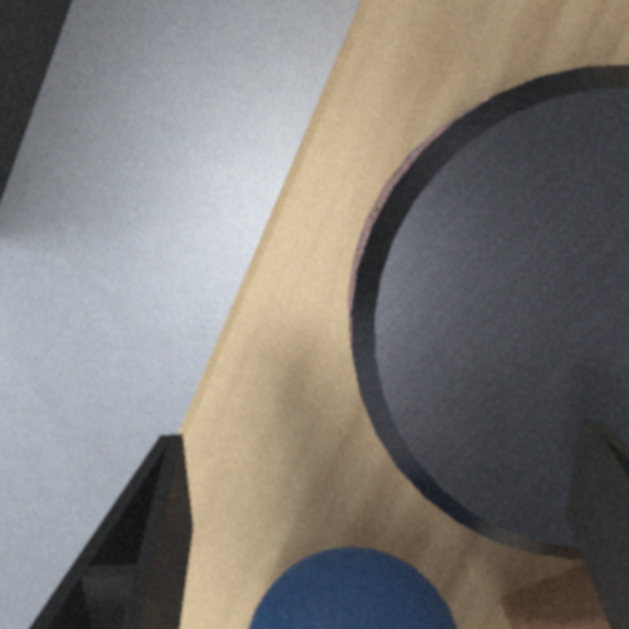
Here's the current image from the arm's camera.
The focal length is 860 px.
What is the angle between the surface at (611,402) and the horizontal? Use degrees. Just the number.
0

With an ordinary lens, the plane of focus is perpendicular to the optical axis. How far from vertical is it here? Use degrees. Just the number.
81

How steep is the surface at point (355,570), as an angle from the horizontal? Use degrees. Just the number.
78

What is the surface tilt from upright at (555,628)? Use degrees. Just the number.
0

